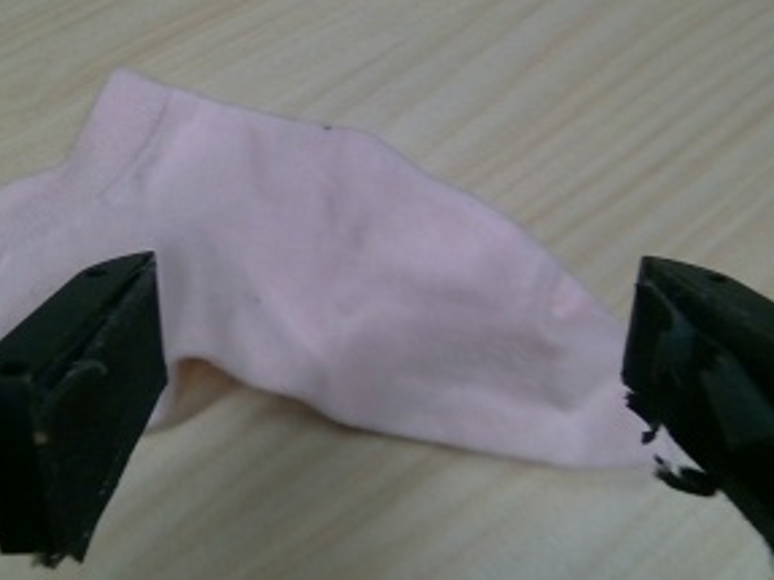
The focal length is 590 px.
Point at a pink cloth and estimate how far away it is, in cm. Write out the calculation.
Pixel: (360, 290)
Endpoints: (288, 395), (356, 134)
Span in pixels = √((356 - 288)² + (395 - 134)²) = 270 px
Physical span ≈ 7.9 cm
Distance from the camera = focal length · physical span / span in pixels = 590 · 7.9 / 270 = 17.3 cm
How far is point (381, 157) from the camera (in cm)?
17.5
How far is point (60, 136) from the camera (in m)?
0.171
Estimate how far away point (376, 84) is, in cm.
18.4
